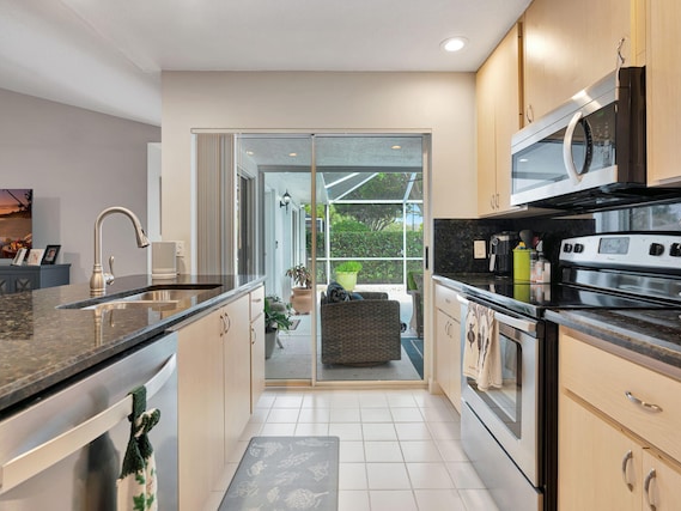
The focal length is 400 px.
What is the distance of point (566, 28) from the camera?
1794 millimetres

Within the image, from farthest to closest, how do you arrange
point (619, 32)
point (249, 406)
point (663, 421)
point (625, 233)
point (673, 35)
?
point (249, 406)
point (625, 233)
point (619, 32)
point (673, 35)
point (663, 421)

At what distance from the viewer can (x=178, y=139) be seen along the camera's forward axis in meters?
3.04

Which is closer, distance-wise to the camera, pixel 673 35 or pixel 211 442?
pixel 673 35

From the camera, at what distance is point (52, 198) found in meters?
4.62

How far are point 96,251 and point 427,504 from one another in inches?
74.2

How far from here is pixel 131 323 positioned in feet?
3.55

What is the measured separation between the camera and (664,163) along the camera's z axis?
1.26 meters

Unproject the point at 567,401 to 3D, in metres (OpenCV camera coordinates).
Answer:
(0.73, 0.47, 1.28)

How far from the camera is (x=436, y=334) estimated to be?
3.04 m

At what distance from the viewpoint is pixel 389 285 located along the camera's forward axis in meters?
3.44

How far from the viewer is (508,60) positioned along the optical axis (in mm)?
2416

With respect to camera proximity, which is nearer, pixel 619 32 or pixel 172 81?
pixel 619 32

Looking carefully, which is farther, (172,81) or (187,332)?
(172,81)

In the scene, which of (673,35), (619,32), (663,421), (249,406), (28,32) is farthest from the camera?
(28,32)

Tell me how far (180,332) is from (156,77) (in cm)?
270

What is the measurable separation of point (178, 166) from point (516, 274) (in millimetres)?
2532

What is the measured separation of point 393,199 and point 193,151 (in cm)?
162

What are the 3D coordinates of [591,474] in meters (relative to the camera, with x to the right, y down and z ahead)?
(0.72, 0.63, 1.15)

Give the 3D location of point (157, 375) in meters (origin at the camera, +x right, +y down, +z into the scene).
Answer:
(-0.49, 0.32, 1.08)

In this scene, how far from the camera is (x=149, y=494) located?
2.92 ft

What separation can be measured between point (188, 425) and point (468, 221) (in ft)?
7.86

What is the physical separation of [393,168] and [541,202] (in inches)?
58.3
